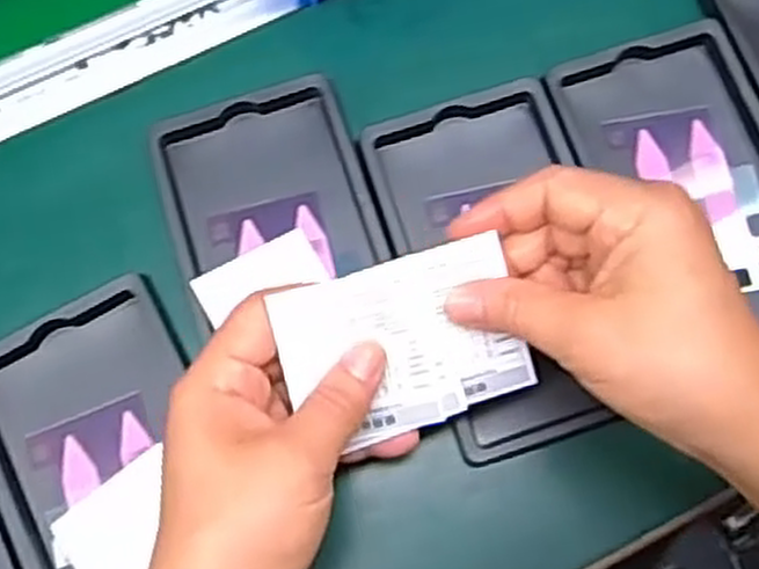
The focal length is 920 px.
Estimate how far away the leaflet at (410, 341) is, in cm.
34.8
